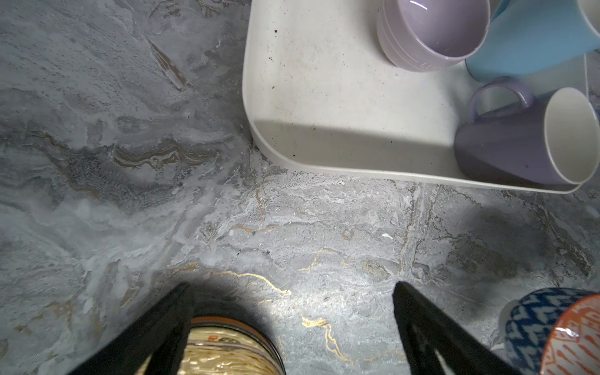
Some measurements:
1. I'm aiming for the light-blue mug @ 540,33: left or right from here? Tell me briefly.
The light-blue mug @ 540,33? right.
2. would 3.6 inches of forward travel leave the gripper short of the lavender mug @ 536,142
True or false?
True.
3. What's the forward offset of the light-blue mug @ 540,33 from the fingertips along the tool axis (inches)? Tell me briefly.
Approximately 7.2 inches.
